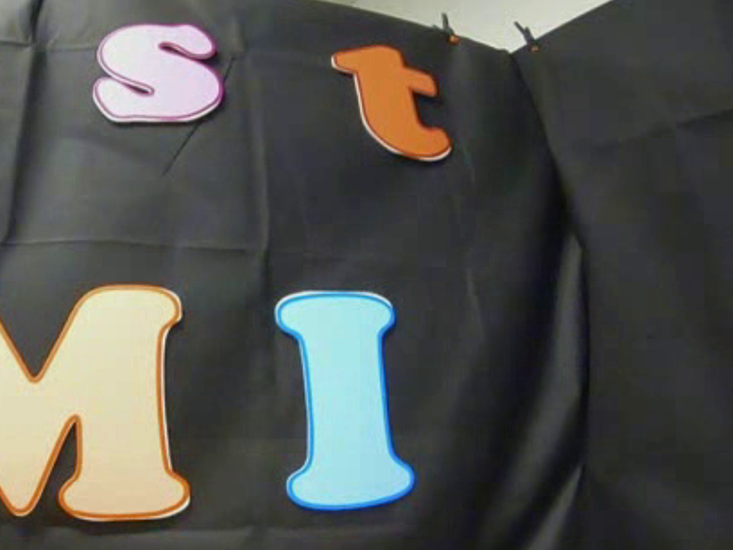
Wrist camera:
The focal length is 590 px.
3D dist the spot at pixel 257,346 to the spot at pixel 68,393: 23.4 cm
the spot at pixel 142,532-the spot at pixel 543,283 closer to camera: The spot at pixel 142,532
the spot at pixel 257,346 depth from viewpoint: 68.0 cm
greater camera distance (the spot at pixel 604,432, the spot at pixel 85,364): The spot at pixel 604,432
